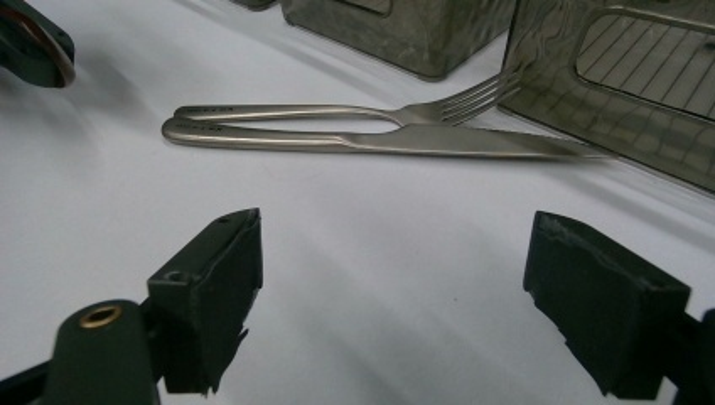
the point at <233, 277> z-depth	7.7 centimetres.
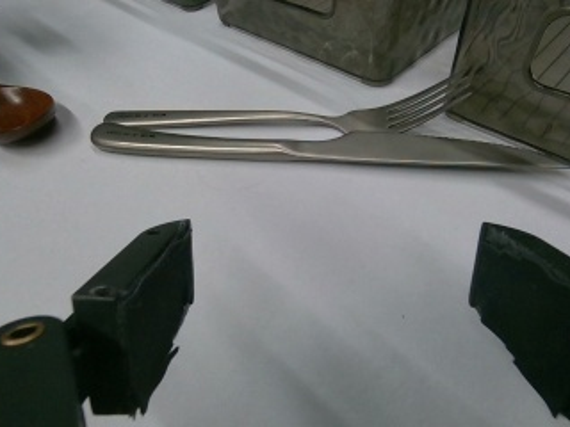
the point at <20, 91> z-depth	22.5 centimetres.
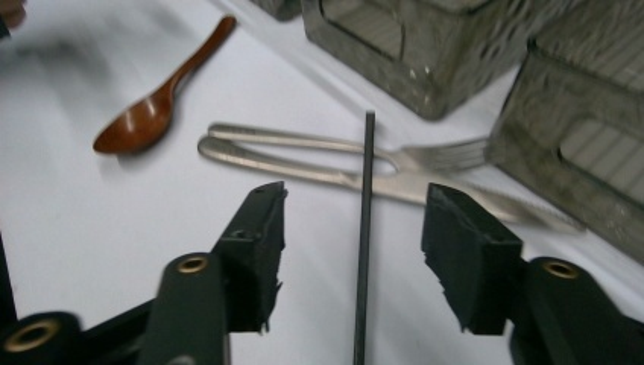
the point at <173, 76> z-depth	26.4 centimetres.
